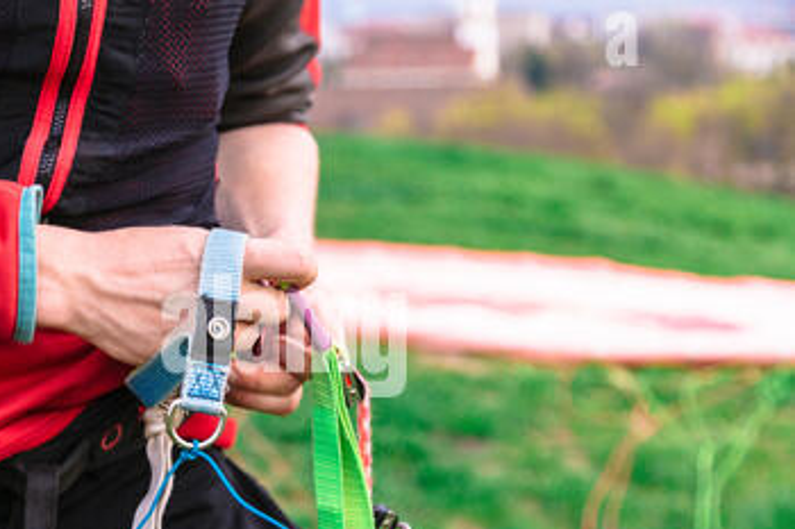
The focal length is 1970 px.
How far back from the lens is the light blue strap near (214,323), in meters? Estimated at 1.29 m.
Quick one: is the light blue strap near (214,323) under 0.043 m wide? yes
